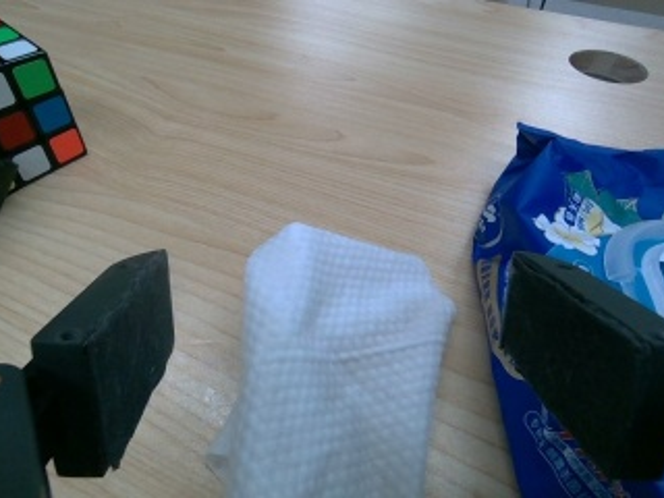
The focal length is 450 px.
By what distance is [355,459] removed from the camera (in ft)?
0.411

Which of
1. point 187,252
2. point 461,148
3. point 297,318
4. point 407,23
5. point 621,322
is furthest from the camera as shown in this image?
point 407,23

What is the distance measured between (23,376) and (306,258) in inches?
3.81

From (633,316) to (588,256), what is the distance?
0.299 feet

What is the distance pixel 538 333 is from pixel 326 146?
0.585 ft

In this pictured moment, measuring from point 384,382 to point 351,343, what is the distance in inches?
0.62

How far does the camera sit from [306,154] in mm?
239

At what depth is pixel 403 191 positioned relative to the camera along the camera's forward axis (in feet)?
0.732

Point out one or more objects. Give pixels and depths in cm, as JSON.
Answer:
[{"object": "blue wipes pack", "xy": [609, 239], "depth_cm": 16.0}, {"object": "white wet wipe", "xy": [333, 382], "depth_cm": 13.4}]

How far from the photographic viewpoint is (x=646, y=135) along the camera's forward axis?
26.9 cm

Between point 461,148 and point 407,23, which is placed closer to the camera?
point 461,148

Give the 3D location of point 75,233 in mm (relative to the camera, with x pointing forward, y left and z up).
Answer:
(191, 114, 7)

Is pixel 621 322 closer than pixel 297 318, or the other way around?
pixel 621 322

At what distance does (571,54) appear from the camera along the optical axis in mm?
335

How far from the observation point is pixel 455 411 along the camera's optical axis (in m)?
0.151

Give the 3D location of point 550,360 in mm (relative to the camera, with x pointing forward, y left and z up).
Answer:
(83, -39, -20)

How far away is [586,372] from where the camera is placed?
75mm

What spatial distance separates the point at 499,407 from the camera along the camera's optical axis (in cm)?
15.3
